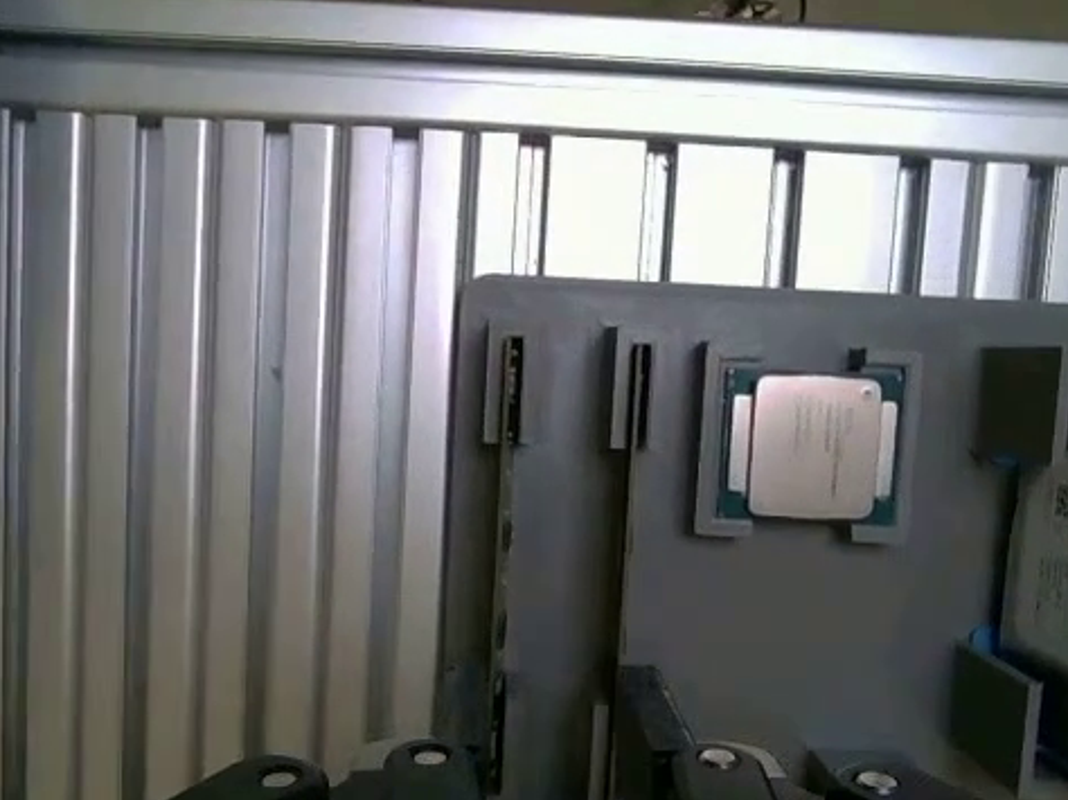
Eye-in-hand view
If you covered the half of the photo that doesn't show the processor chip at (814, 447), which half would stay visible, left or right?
right

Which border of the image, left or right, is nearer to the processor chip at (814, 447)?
right

